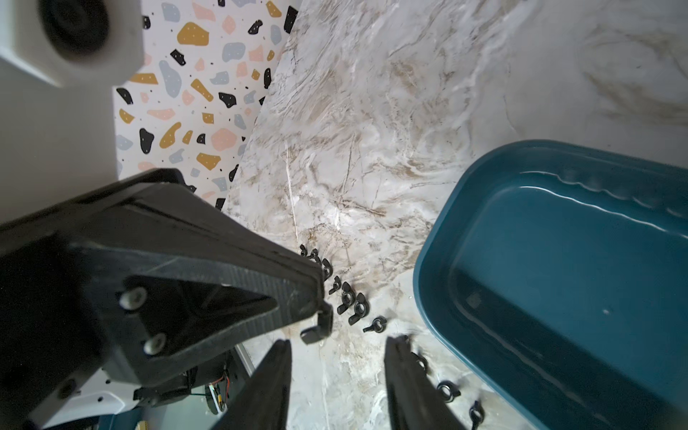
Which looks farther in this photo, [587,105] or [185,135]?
[185,135]

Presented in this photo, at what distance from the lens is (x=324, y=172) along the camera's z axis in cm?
41.1

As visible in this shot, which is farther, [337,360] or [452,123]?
[337,360]

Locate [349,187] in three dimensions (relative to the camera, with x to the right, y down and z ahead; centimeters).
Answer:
(1.6, -3.7, 37.0)

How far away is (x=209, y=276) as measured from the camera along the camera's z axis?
0.250ft

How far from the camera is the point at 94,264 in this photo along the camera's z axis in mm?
68

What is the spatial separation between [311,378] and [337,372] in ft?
0.163

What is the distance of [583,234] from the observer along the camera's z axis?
19.7 centimetres

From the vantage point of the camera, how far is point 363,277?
12.81 inches

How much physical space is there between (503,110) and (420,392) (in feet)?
0.939

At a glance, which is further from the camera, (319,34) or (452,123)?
(319,34)

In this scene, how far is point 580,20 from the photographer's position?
0.229 metres

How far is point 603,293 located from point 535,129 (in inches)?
5.65

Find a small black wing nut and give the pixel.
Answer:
(316,329)

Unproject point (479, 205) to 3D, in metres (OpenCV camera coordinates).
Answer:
(0.139, -0.007, 0.238)

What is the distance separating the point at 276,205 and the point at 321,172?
0.123 m

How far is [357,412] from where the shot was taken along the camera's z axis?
294mm

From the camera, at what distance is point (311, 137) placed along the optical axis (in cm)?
45.0
